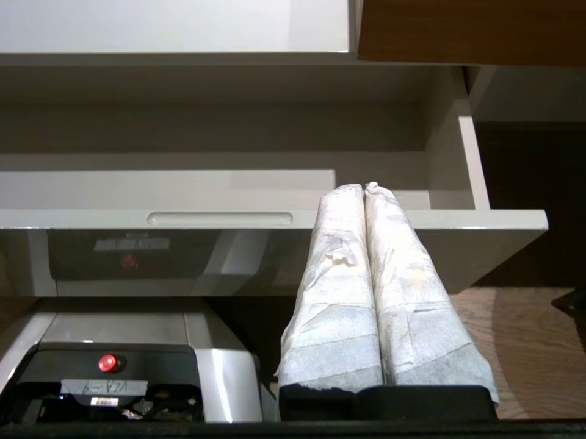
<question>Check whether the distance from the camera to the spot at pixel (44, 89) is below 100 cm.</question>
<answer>yes</answer>
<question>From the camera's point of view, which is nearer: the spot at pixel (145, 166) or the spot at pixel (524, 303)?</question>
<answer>the spot at pixel (145, 166)</answer>
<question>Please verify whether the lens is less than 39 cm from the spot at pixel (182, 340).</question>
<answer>no</answer>
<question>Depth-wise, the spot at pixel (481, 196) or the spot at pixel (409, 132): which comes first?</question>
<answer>the spot at pixel (481, 196)</answer>
